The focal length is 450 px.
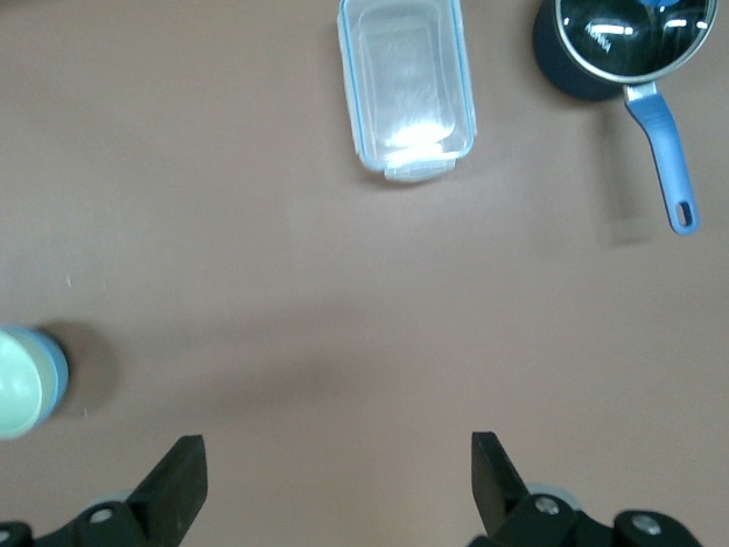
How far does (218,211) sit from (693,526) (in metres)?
0.782

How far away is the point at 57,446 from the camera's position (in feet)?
2.078

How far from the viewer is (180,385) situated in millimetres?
619

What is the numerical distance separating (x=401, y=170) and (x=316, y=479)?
17.09 inches

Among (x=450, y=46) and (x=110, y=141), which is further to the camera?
(x=110, y=141)

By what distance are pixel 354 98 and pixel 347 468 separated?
19.09 inches

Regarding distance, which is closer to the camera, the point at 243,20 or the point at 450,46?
the point at 450,46

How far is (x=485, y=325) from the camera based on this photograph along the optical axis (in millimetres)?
599

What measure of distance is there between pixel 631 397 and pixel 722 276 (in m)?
0.198

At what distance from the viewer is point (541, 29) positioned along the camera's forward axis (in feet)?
1.750

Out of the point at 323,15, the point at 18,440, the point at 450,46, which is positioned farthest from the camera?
the point at 18,440

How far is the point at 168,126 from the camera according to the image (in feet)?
1.924

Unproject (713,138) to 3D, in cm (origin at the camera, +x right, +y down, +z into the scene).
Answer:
(44.6, -17.3, 56.9)

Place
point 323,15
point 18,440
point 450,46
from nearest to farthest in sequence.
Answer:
point 450,46, point 323,15, point 18,440

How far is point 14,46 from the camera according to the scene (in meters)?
0.582

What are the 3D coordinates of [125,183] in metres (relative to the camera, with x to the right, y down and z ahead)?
(-0.315, -0.118, 0.595)

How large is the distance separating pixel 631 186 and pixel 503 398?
12.81 inches

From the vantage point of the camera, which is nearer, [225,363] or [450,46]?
[450,46]

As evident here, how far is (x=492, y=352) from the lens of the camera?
23.67 inches

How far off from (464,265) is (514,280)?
0.228 ft

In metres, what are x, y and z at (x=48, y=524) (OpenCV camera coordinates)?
(-0.452, 0.359, 0.642)

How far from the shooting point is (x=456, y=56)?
0.529m

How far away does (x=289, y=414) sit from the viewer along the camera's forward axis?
618 millimetres
